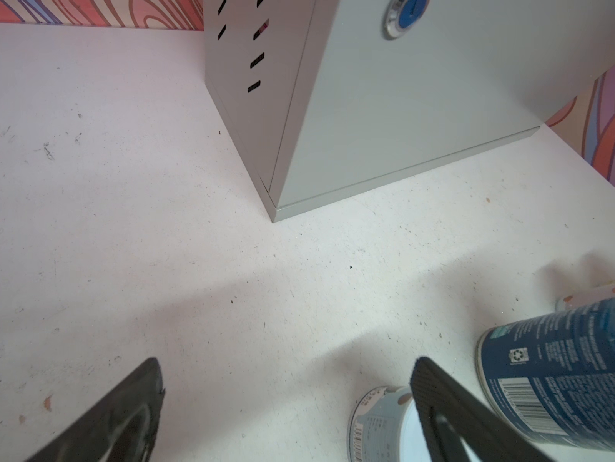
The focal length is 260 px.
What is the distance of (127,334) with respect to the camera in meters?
0.177

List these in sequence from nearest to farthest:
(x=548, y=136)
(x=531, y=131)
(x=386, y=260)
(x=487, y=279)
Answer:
(x=386, y=260)
(x=487, y=279)
(x=531, y=131)
(x=548, y=136)

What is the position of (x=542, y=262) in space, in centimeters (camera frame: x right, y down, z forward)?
(29.0, 3.6, 34.5)

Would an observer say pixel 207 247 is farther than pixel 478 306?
No

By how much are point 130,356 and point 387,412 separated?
0.173m

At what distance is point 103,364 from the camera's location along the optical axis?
0.165 metres

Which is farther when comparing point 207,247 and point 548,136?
point 548,136

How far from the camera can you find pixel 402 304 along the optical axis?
0.840ft

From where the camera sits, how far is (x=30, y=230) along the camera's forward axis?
0.613 feet

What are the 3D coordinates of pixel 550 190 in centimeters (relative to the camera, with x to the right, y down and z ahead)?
(37.6, -5.9, 43.2)

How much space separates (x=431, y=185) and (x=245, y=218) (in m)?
0.251

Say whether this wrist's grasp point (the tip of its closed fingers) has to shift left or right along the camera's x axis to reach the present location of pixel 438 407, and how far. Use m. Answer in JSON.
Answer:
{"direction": "right", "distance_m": 0.047}

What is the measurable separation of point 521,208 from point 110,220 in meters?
0.503

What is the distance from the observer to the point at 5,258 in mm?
174

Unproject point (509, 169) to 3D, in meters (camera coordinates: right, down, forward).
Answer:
(0.314, -0.090, 0.429)

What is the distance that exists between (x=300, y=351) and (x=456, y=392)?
14.7cm

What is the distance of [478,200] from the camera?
369 mm

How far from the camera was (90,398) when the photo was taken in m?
0.155

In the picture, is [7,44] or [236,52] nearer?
[236,52]

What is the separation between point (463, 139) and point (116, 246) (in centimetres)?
40.6

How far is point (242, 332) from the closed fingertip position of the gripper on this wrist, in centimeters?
11.8

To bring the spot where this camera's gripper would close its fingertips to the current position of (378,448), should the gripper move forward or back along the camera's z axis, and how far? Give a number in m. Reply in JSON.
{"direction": "forward", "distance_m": 0.061}

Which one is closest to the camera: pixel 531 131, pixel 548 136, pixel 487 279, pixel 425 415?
pixel 425 415

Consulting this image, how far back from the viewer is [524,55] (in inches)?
9.62

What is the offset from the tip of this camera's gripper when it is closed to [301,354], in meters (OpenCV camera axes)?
(0.002, 0.042, 0.112)

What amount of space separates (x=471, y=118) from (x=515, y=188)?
17.5 cm

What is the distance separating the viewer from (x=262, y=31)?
0.174 meters
